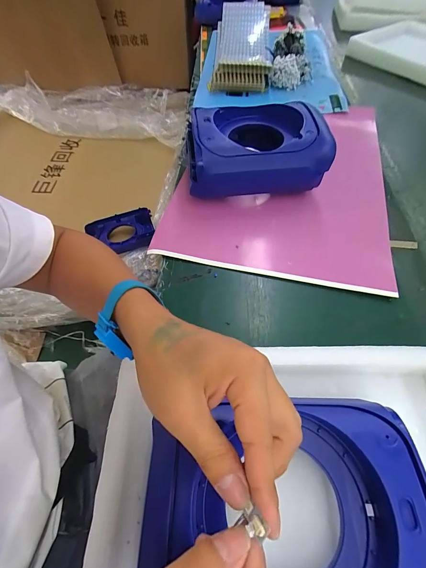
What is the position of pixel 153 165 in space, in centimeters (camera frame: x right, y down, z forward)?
(-31.1, -61.6, 150.6)

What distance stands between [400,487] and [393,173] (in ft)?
1.87

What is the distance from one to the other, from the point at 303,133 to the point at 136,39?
1.56 m

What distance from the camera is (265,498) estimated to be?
5.96 inches

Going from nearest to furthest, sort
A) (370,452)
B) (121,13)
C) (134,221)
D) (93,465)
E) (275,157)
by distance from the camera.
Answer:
(370,452) < (93,465) < (275,157) < (134,221) < (121,13)

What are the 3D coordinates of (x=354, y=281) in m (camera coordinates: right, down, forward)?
(0.202, -0.004, 0.411)

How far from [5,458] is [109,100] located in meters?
1.68

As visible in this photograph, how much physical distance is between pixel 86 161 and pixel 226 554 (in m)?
1.80

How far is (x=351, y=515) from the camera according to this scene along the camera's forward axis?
23.8 cm

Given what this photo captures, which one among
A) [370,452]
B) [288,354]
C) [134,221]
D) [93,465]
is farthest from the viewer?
[134,221]

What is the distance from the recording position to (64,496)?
34.1cm

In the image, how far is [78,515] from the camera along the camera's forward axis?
13.91 inches

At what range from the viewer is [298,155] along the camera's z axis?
17.65 inches

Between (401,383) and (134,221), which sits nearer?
(401,383)

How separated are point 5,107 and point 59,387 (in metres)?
1.82

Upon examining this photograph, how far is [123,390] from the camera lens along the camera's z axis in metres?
0.29

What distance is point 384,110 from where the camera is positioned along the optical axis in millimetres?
900

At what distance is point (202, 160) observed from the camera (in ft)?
1.48

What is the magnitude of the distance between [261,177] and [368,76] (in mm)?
769

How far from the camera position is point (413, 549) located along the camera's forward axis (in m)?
0.20

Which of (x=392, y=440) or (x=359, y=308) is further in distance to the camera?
(x=359, y=308)

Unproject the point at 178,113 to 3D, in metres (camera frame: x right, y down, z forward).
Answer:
(-0.166, -0.829, 1.403)

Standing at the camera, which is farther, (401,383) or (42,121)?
(42,121)
